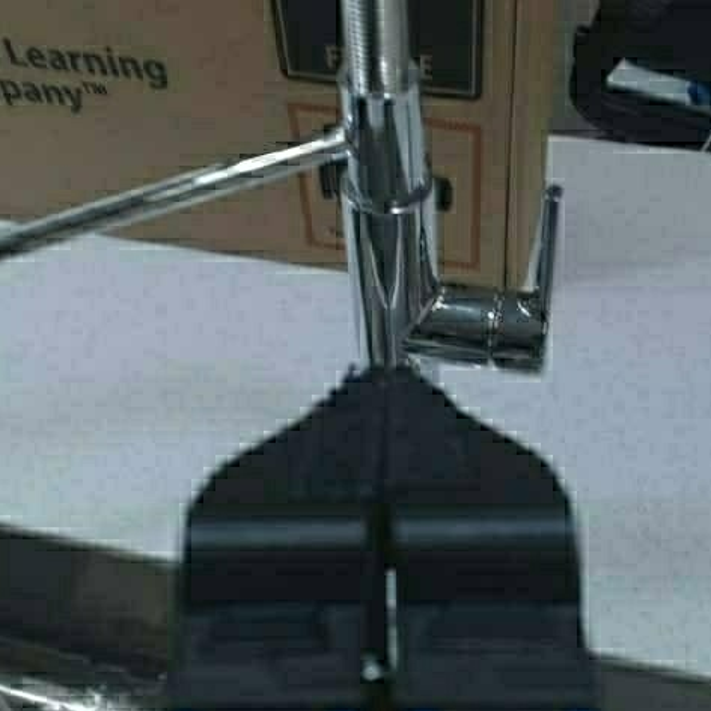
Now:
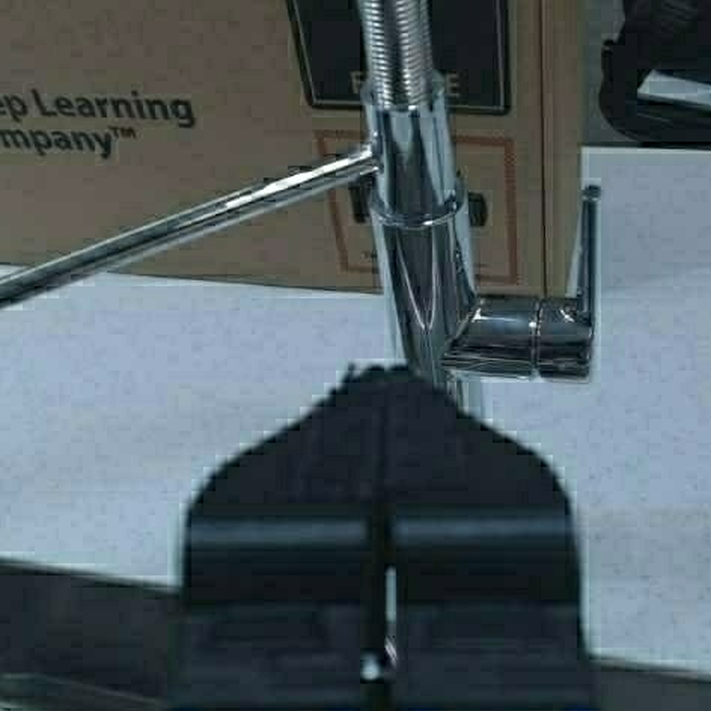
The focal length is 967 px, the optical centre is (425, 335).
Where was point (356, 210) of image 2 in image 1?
[324, 186]
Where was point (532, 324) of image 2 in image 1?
[490, 316]
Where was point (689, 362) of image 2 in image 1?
[639, 357]
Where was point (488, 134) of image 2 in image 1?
[460, 122]
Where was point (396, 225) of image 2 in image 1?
[365, 210]
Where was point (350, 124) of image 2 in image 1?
[324, 100]
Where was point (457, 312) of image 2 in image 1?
[419, 300]
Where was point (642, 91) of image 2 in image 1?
[611, 79]
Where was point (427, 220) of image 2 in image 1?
[395, 208]
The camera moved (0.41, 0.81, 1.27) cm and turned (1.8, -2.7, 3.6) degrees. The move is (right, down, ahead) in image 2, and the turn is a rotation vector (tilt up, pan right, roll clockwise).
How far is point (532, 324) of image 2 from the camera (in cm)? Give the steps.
In image 1: (490, 316)
Lens distortion: small
Without the rotation = (490, 316) rotated by (-1.8, 2.7, -3.6) degrees = (536, 341)
Parallax in y = 341 - 324 = 17 px
Pixels from centre = 341 - 335 = 6 px
Depth = (focal length × move down - pixels from centre × move ahead) / parallax = (967 × 0.81 - 6 × 1.27) / 17 = (783.27 - 7.62) / 17 = 775.65 / 17 = 45.6 cm
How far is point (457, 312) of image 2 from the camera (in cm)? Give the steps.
In image 1: (419, 300)
Lens distortion: small
Without the rotation = (419, 300) rotated by (-1.8, 2.7, -3.6) degrees = (463, 329)
Parallax in y = 329 - 312 = 17 px
Pixels from centre = 329 - 335 = -6 px
Depth = (focal length × move down - pixels from centre × move ahead) / parallax = (967 × 0.81 - (-6) × 1.27) / 17 = (783.27 - (-7.62)) / 17 = 790.89 / 17 = 46.5 cm
